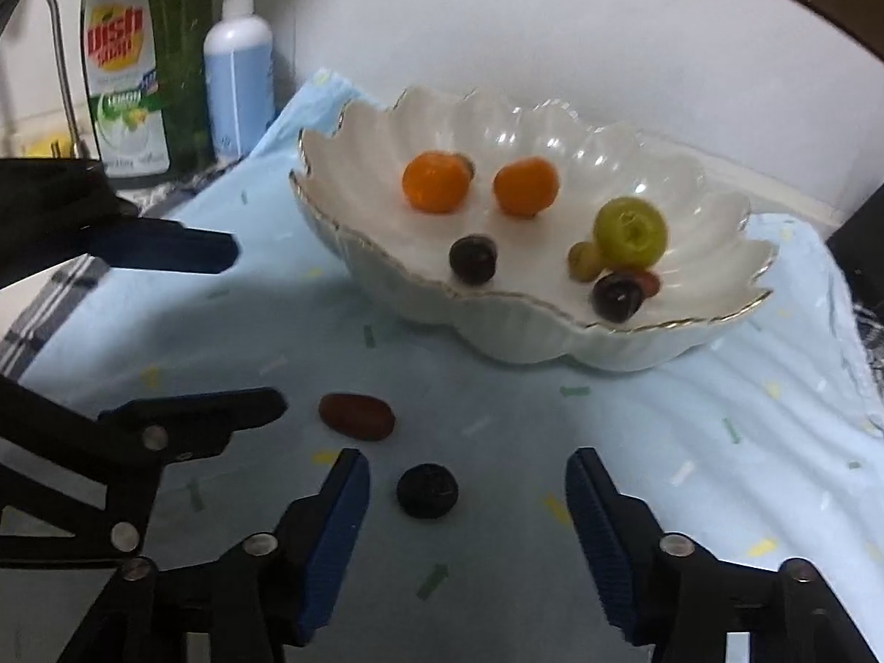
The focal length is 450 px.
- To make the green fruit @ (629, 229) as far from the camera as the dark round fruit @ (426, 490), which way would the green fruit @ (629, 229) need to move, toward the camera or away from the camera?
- Toward the camera.
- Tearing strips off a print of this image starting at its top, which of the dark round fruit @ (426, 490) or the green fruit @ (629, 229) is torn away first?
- The green fruit.
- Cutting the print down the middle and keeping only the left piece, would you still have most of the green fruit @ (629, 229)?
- No.
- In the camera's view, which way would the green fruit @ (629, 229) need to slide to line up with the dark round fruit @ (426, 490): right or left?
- Left.
